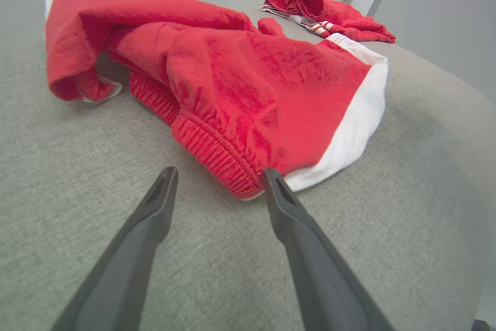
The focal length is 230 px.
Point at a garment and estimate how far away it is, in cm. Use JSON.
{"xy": [267, 100], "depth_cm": 13.0}
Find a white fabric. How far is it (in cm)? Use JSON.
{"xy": [363, 115], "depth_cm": 18.8}
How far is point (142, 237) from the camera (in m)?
0.069
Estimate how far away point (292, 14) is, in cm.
38.4
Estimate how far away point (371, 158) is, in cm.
17.8
